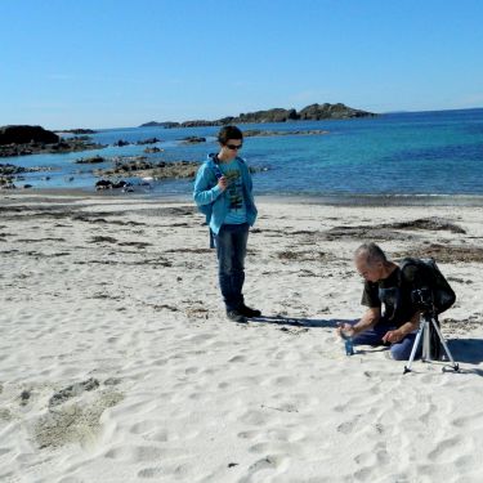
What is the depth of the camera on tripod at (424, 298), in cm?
529.7
